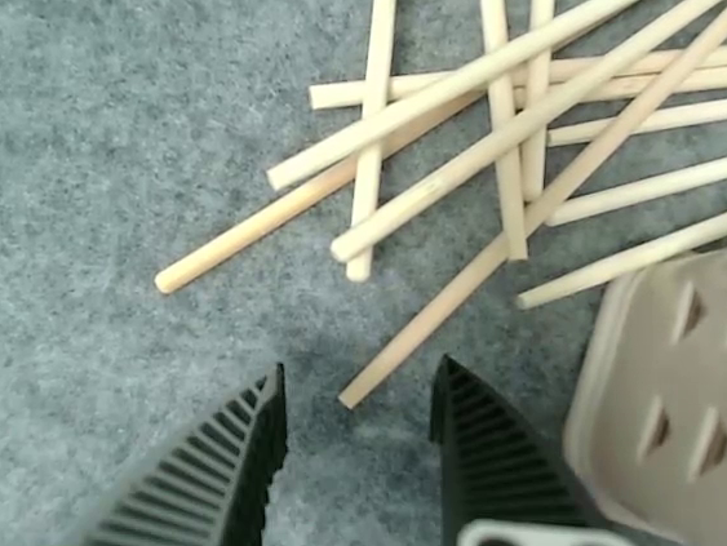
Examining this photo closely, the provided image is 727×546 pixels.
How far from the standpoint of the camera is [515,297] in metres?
0.128

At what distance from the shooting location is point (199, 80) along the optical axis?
121mm

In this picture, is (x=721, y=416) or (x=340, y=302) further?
(x=340, y=302)

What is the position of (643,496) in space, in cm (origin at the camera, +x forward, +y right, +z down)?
(10.1, 4.7, 3.7)

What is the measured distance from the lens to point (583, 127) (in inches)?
4.98

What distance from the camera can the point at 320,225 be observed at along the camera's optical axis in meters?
0.122

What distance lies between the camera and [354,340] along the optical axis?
12.3 cm

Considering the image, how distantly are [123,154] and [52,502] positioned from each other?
7.1cm

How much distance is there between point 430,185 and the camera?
10.8 cm

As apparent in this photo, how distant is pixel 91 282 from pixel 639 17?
129 millimetres

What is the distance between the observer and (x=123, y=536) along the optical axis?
77 millimetres

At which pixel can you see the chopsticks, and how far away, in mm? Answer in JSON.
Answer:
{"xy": [502, 115], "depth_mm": 116}

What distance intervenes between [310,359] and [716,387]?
71mm

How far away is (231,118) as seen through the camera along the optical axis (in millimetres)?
121

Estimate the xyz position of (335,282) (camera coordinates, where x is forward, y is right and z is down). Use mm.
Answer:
(122, -6, 2)

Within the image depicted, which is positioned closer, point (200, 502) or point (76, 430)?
point (200, 502)

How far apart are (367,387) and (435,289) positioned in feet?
0.083
